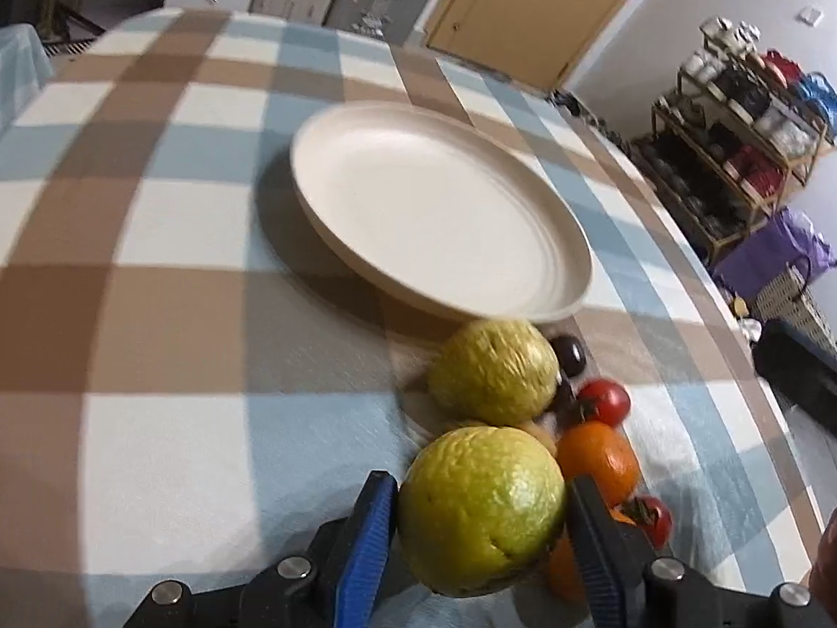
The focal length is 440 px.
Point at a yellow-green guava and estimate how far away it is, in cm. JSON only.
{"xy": [482, 510], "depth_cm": 10.1}
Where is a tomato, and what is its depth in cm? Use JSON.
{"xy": [603, 401], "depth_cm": 23.7}
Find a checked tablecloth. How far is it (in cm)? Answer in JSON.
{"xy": [131, 364], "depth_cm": 14.2}
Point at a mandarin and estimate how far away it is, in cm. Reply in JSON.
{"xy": [598, 460], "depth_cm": 19.9}
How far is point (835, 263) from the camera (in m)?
1.23
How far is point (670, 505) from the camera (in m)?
0.26
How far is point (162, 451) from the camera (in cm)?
13.4
